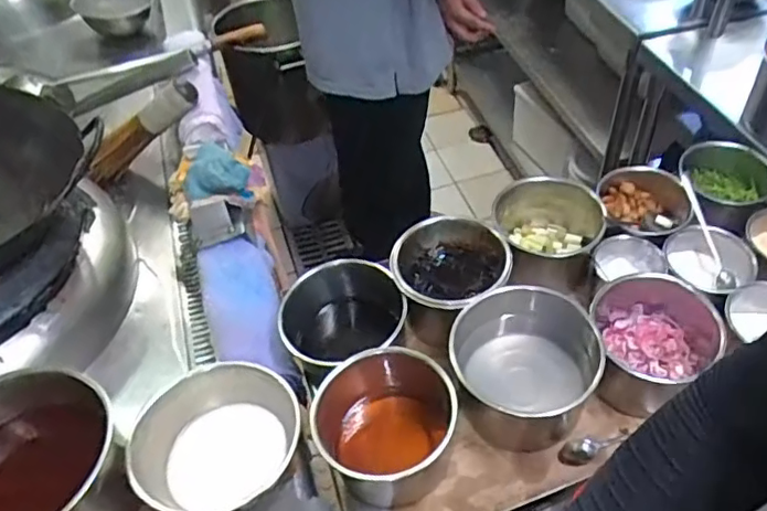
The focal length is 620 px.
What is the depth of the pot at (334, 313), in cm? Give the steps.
Opposite edges: (278, 313), (405, 313)
Actual size: about 16.7 cm
Size in the image = 405 - 278 = 127 px
Distance = focal length * actual size / size in the image = 620 * 16.7 / 127 = 81.5 cm
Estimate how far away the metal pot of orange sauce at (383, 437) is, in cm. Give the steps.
Opposite edges: (384, 347), (384, 507)
Actual size: about 18.5 cm
Size in the image = 507 - 347 = 160 px
Distance = focal length * actual size / size in the image = 620 * 18.5 / 160 = 71.7 cm
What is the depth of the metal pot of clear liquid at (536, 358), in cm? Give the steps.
Opposite edges: (526, 285), (526, 452)
Actual size: about 20.6 cm
Size in the image = 452 - 285 = 167 px
Distance = focal length * actual size / size in the image = 620 * 20.6 / 167 = 76.5 cm
